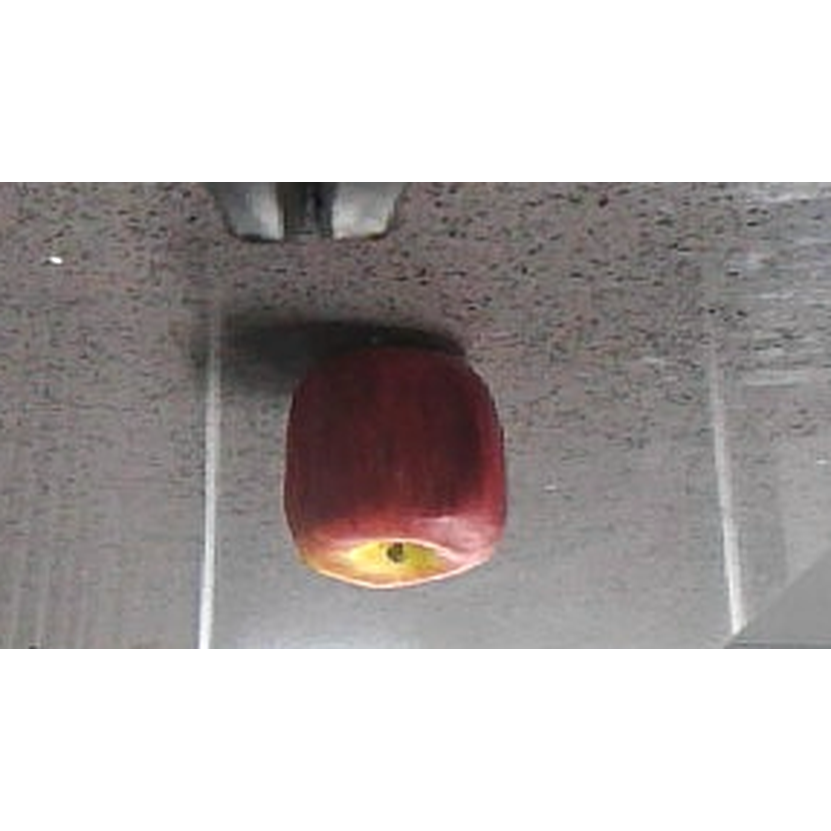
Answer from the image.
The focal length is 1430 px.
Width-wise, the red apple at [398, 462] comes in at 0.065 m.
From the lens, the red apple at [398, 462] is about 0.411 m away.
